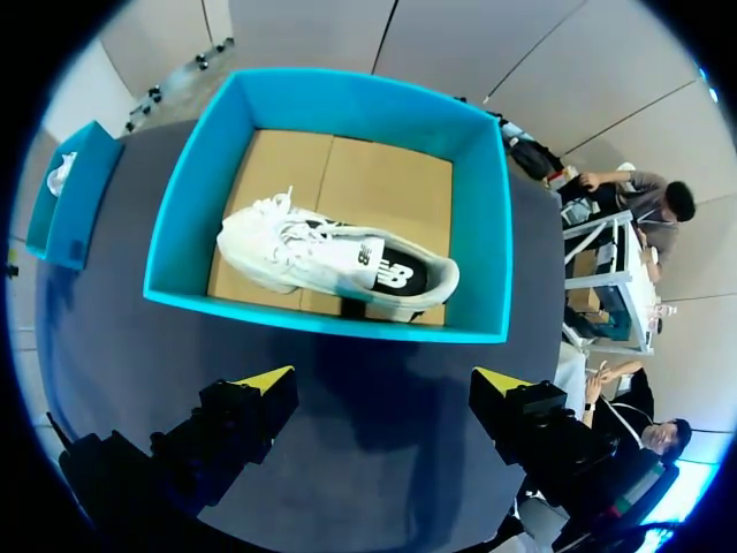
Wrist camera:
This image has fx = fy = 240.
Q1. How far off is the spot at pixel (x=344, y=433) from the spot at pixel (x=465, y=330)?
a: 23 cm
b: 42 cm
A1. a: 23 cm

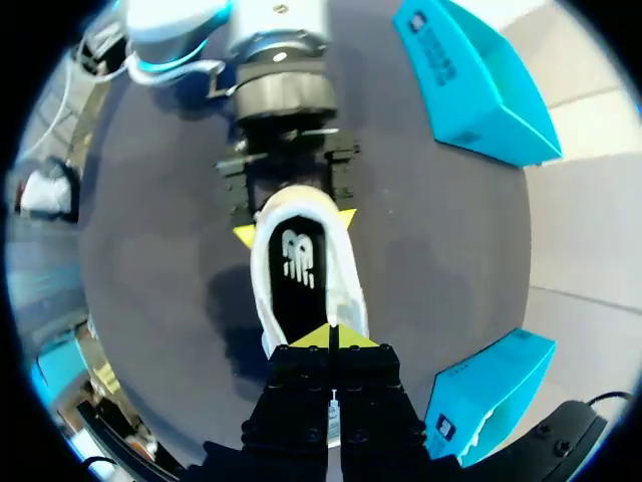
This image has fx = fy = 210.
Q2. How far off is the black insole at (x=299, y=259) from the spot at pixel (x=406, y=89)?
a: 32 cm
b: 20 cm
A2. a: 32 cm

